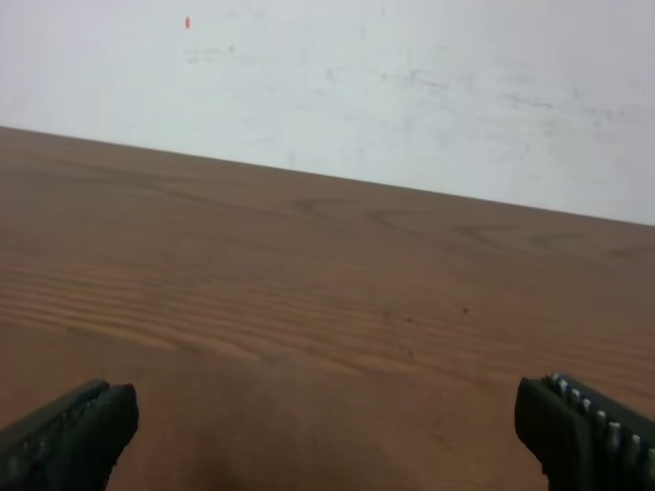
| which nearer pixel (x=221, y=397) or pixel (x=45, y=456) | pixel (x=45, y=456) |
| depth reading for pixel (x=274, y=147) | 600 millimeters |
| pixel (x=365, y=373) range from camera | 322 millimeters |
| pixel (x=319, y=472) depth value | 253 millimeters |
| shallower of pixel (x=433, y=330) and pixel (x=416, y=52) | pixel (x=433, y=330) |
| Distance (pixel (x=365, y=373), pixel (x=433, y=330)) | 82 millimeters |
